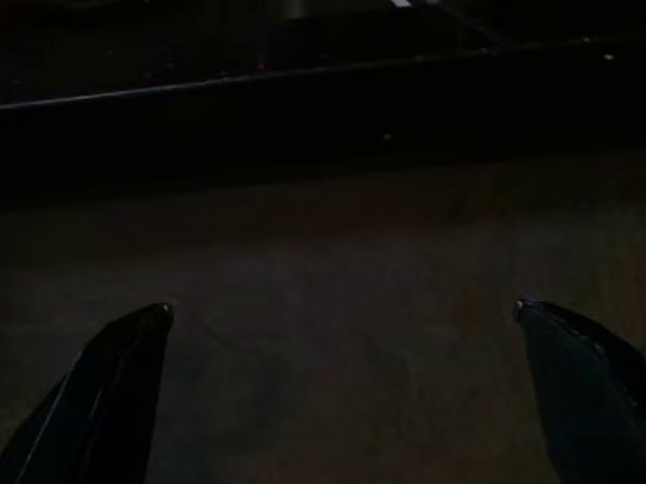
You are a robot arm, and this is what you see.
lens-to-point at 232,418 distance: 35.0 cm
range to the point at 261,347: 31.4 cm
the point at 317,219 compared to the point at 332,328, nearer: the point at 317,219
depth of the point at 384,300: 29.8 cm
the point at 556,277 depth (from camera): 29.3 cm
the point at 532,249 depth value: 28.3 cm
